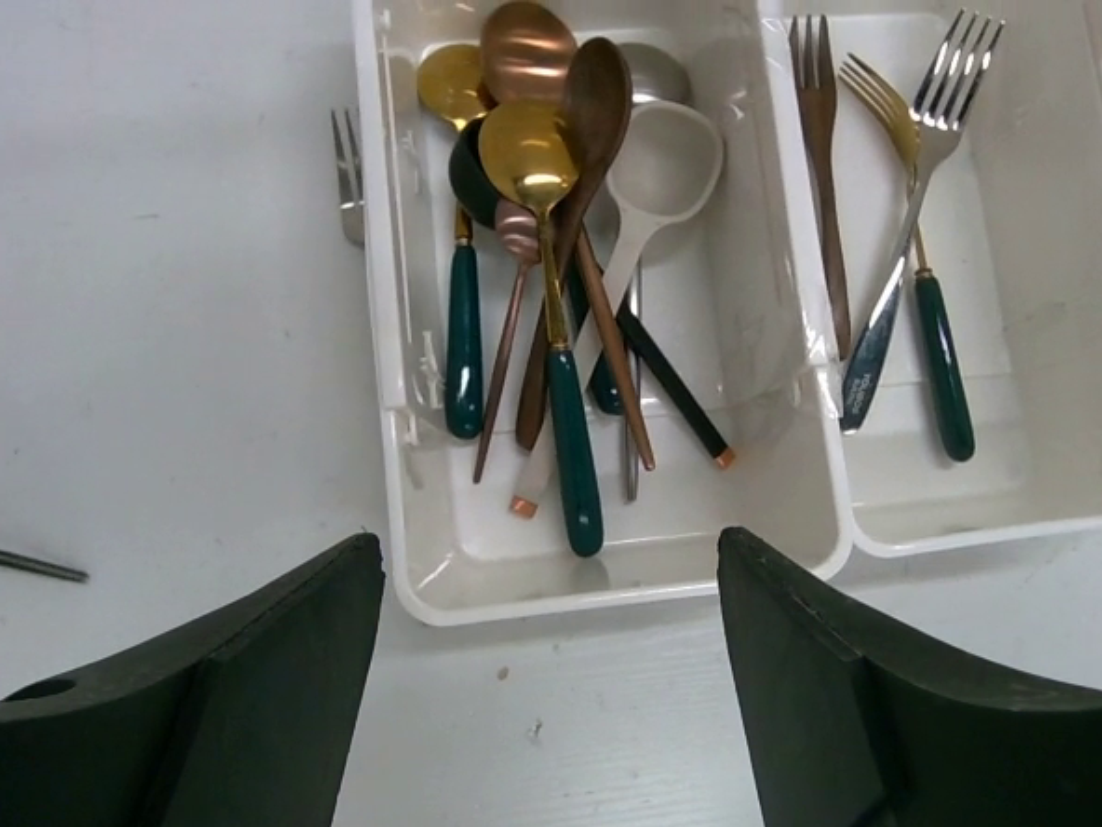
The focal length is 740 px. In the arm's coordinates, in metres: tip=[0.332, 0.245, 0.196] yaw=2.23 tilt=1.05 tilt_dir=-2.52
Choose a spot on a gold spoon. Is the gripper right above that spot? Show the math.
Gold spoon: pixel (527, 159)
Spot straight below the gripper: (542, 566)
Error right in the image: about -0.006 m
Error up in the image: about 0.158 m
Image right, in the arm's axes = (cos(yaw), sin(yaw)) = (cos(2.23), sin(2.23)) = (-0.612, 0.790)
Image up, in the arm's axes = (-sin(yaw), cos(yaw)) = (-0.790, -0.612)
Move = error right * image right + error up * image up = -0.006 * (-0.612, 0.790) + 0.158 * (-0.790, -0.612) = (-0.121, -0.101) m
Target = tip + move = (0.332, 0.245) + (-0.121, -0.101) = (0.211, 0.144) m
Length of the move = sqrt((-0.121)^2 + (-0.101)^2) = 0.158 m
Lined up (within 0.02 m)? 0.158 >= 0.02, so no
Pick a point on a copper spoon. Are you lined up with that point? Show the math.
Copper spoon: pixel (516, 224)
Spot straight below the gripper: (542, 566)
Error right in the image: about -0.010 m
Error up in the image: about 0.131 m
Image right, in the arm's axes = (cos(yaw), sin(yaw)) = (cos(2.23), sin(2.23)) = (-0.612, 0.790)
Image up, in the arm's axes = (-sin(yaw), cos(yaw)) = (-0.790, -0.612)
Move = error right * image right + error up * image up = -0.010 * (-0.612, 0.790) + 0.131 * (-0.790, -0.612) = (-0.097, -0.088) m
Target = tip + move = (0.332, 0.245) + (-0.097, -0.088) = (0.235, 0.157) m
Length of the move = sqrt((-0.097)^2 + (-0.088)^2) = 0.131 m
Lined up (within 0.02 m)? 0.131 >= 0.02, so no
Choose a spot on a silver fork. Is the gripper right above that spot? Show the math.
Silver fork: pixel (345, 153)
Spot straight below the gripper: (542, 566)
Error right in the image: about -0.089 m
Error up in the image: about 0.185 m
Image right, in the arm's axes = (cos(yaw), sin(yaw)) = (cos(2.23), sin(2.23)) = (-0.612, 0.790)
Image up, in the arm's axes = (-sin(yaw), cos(yaw)) = (-0.790, -0.612)
Move = error right * image right + error up * image up = -0.089 * (-0.612, 0.790) + 0.185 * (-0.790, -0.612) = (-0.092, -0.184) m
Target = tip + move = (0.332, 0.245) + (-0.092, -0.184) = (0.240, 0.061) m
Length of the move = sqrt((-0.092)^2 + (-0.184)^2) = 0.206 m
Lined up (within 0.02 m)? 0.206 >= 0.02, so no
